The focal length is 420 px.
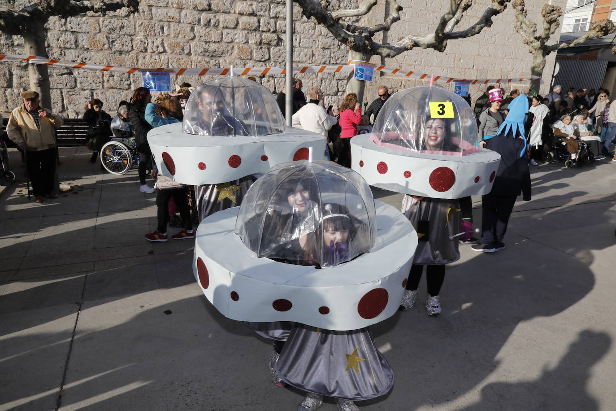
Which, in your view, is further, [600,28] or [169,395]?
[600,28]

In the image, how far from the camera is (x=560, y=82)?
2383cm

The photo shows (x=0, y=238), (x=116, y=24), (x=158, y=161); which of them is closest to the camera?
(x=158, y=161)

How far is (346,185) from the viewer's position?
271cm

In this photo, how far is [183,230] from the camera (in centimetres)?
545

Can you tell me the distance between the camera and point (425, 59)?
14.5 m

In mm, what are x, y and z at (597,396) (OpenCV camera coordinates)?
(2091, 1379, 3037)

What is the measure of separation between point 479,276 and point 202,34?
9.86 metres

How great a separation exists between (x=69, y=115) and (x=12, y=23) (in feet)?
13.7

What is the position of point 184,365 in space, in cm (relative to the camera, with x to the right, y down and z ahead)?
(-93, 120, 316)

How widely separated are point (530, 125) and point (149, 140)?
176 inches

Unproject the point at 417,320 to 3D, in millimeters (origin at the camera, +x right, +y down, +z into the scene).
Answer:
(1013, 1059, 3891)

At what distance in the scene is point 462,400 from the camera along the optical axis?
116 inches

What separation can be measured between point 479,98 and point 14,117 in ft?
42.5

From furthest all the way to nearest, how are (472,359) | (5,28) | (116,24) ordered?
(116,24), (5,28), (472,359)

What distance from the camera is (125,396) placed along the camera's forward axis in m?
2.84

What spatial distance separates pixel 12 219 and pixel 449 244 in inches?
227

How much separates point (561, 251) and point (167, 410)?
5216mm

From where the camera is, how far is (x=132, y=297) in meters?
4.05

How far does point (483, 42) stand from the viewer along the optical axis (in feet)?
50.1

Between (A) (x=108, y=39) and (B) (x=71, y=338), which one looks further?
(A) (x=108, y=39)

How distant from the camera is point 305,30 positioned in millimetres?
12375

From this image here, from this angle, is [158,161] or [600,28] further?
[600,28]
